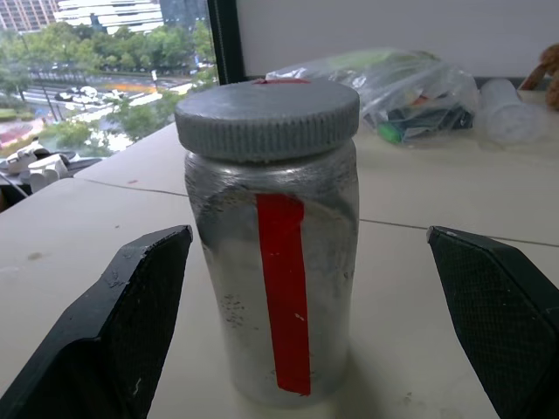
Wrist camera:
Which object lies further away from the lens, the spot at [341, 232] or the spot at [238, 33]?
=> I'd go with the spot at [238, 33].
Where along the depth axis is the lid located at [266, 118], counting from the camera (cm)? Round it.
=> The lid located at [266, 118] sits about 7 centimeters away.
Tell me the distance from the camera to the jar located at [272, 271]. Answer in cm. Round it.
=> The camera is 9 centimeters from the jar located at [272, 271].
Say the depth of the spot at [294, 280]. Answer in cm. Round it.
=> About 10 centimeters from the camera.
